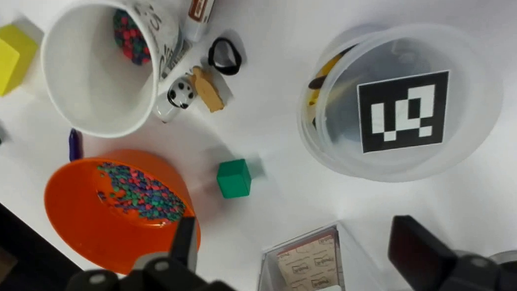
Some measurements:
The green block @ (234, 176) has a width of 37 mm.
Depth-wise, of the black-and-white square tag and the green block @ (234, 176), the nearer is the black-and-white square tag.
